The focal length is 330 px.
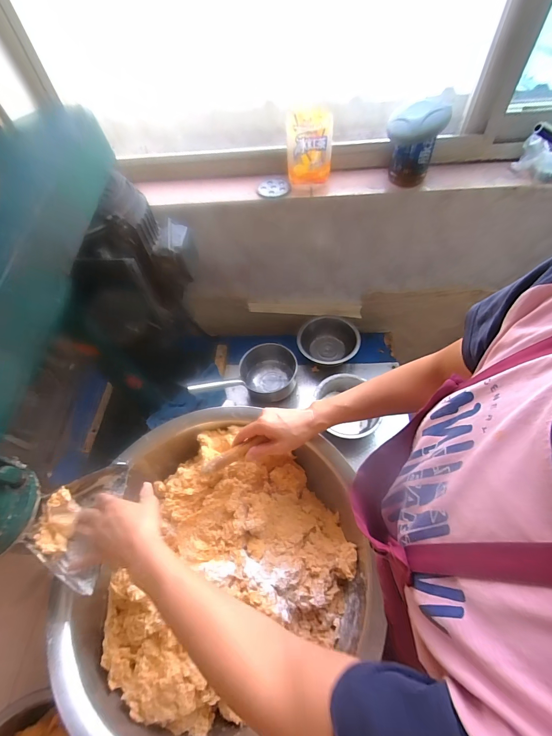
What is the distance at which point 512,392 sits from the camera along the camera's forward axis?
224 mm

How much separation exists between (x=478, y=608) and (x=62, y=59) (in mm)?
1073

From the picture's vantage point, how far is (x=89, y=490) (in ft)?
1.666

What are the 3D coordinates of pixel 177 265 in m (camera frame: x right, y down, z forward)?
(-0.204, -0.213, 0.684)

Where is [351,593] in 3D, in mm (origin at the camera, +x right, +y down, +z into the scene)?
(111, 333, 487)

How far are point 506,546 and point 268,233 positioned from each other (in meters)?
0.767

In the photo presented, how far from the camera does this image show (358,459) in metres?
0.879

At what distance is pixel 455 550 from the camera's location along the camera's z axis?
0.697ft

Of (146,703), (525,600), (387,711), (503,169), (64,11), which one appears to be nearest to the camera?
(525,600)

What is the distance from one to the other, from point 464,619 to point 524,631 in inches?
1.57

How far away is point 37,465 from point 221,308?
66.5cm

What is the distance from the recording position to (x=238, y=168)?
786 mm

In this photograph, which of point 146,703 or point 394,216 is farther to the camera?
point 394,216

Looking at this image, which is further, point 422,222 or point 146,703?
point 422,222

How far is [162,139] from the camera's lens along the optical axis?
84.7 cm

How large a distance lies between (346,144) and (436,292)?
1.666ft

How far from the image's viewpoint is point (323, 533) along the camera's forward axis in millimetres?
549

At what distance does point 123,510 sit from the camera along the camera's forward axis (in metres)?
0.418

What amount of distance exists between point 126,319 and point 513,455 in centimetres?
63.2

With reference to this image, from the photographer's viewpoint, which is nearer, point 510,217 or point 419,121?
point 419,121

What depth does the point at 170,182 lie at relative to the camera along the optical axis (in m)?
0.806

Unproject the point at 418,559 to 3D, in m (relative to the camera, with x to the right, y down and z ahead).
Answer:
(0.106, 0.142, 0.245)

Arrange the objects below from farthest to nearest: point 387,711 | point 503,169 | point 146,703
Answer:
point 503,169 > point 146,703 > point 387,711
